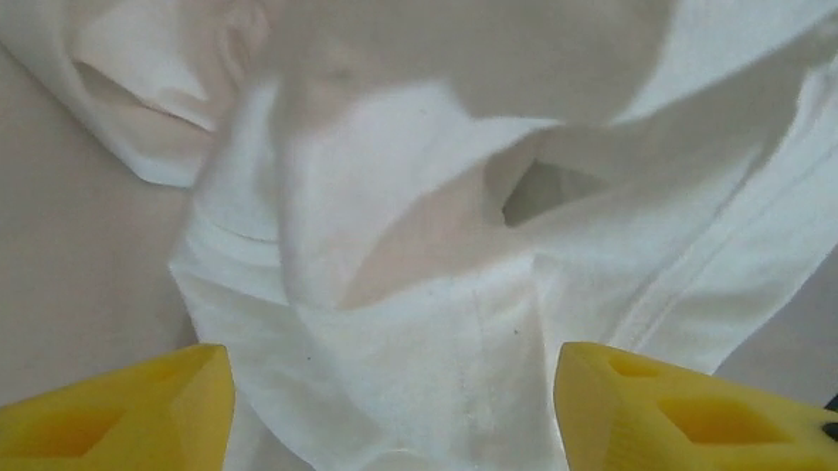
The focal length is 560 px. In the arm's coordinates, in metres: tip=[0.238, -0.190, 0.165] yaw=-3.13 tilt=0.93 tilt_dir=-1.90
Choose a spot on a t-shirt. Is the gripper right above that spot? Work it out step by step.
T-shirt: pixel (498, 9)
Going straight down, the gripper lands at: (264, 387)
Gap right in the picture ≈ 0.010 m
Gap up in the picture ≈ 0.059 m
Picture right, in the arm's axes = (cos(yaw), sin(yaw)) = (cos(-3.13), sin(-3.13)) = (-1.000, -0.012)
Picture up, in the arm's axes = (-sin(yaw), cos(yaw)) = (0.012, -1.000)
Move = gap right * picture right + gap up * picture up = 0.010 * (-1.000, -0.012) + 0.059 * (0.012, -1.000) = (-0.009, -0.059) m
Target = tip + move = (0.238, -0.190) + (-0.009, -0.059) = (0.229, -0.249) m
Length of the move = sqrt((-0.009)^2 + (-0.059)^2) = 0.060 m
Lined up (within 0.02 m)? 0.060 >= 0.02, so no
